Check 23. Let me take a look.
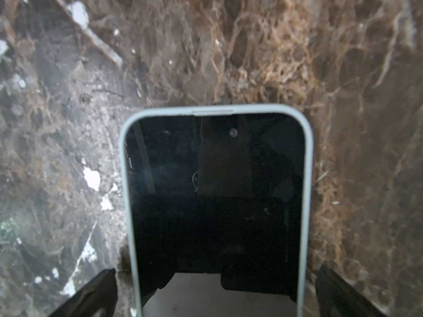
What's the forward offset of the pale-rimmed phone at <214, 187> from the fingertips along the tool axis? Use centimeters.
approx. 1.4 centimeters
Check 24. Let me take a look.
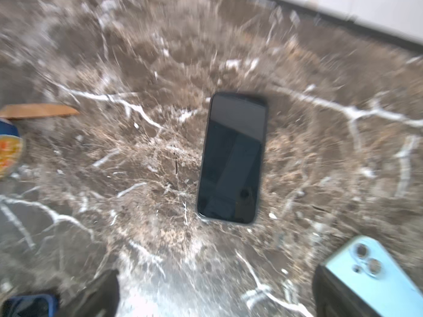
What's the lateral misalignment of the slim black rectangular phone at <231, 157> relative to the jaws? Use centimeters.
2.2 centimeters to the right
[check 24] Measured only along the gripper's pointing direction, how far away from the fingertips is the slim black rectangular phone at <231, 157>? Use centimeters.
approx. 16.1 centimeters
